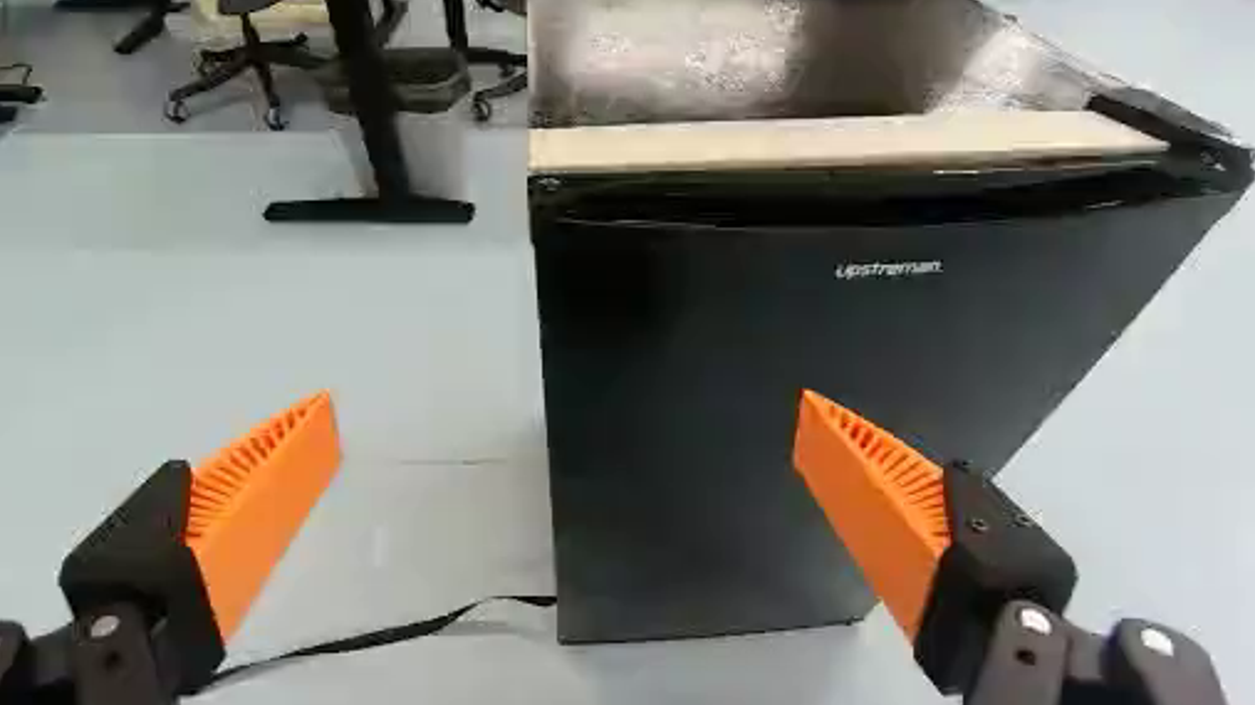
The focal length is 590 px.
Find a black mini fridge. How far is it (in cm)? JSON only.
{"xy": [852, 189], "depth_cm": 37.2}
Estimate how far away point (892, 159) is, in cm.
38.2
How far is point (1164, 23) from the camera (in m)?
2.858
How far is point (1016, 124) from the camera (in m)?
0.409
